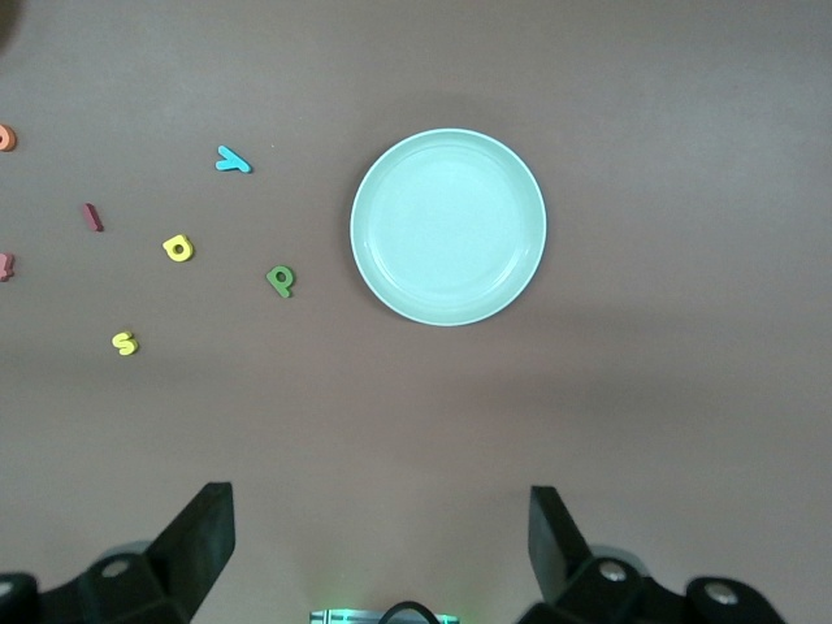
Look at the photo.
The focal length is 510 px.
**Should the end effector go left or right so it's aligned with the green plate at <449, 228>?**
Right, no doubt.

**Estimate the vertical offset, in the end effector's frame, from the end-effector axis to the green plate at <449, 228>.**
Move the gripper 4.2 inches up.

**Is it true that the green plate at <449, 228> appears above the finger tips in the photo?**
Yes.

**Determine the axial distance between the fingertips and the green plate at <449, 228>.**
About 14.9 inches, forward only.

